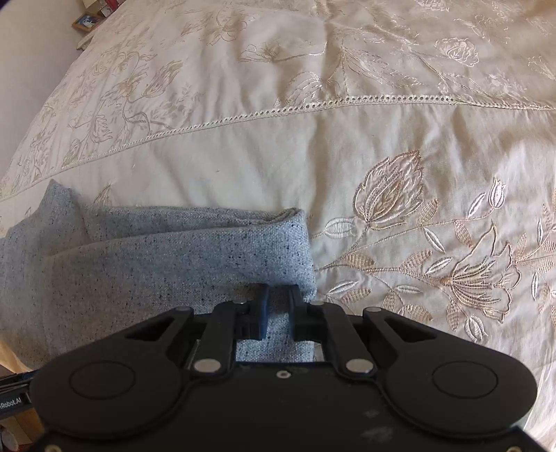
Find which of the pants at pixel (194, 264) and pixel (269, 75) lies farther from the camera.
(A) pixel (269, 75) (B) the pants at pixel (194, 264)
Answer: (A) pixel (269, 75)
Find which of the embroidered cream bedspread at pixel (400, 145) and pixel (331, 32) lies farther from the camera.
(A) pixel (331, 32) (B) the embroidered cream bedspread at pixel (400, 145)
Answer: (A) pixel (331, 32)
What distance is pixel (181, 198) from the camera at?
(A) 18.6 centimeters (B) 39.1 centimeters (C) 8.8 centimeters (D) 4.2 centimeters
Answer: (A) 18.6 centimeters
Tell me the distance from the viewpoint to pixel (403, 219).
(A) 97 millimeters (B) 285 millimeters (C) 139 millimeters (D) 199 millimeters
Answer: (C) 139 millimeters
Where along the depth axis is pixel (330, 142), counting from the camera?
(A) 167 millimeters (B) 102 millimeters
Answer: (A) 167 millimeters
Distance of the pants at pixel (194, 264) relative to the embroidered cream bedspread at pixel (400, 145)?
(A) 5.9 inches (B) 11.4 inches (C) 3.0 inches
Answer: (A) 5.9 inches
